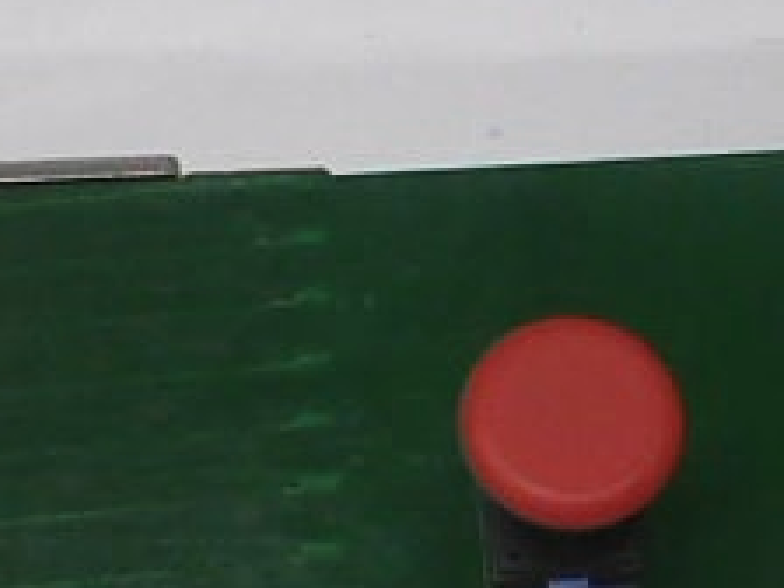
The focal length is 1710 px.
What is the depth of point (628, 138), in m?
0.47
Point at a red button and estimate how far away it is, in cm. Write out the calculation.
Location: (568, 414)
Edges: (460, 423), (684, 423)
Apparent size = 684 − 460 = 224 px
Actual size ≈ 3.9 cm
Depth = focal length × actual size ÷ apparent size = 1710 × 3.9 ÷ 224 = 29.8 cm
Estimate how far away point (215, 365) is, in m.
0.37
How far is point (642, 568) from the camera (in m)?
0.35
